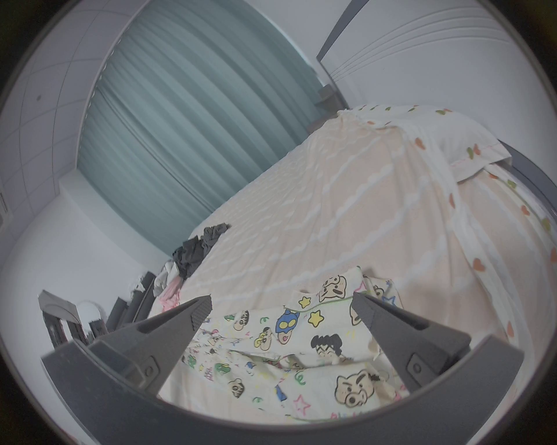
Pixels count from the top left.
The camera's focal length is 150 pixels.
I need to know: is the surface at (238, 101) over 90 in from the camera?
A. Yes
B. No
B
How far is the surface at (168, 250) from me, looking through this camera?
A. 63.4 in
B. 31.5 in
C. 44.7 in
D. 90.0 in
D
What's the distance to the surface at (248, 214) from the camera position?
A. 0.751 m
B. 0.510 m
A
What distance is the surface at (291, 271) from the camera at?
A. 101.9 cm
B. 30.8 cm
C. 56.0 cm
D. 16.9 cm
B
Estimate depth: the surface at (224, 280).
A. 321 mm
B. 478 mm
B
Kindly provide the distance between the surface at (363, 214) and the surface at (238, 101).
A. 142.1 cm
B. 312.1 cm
A
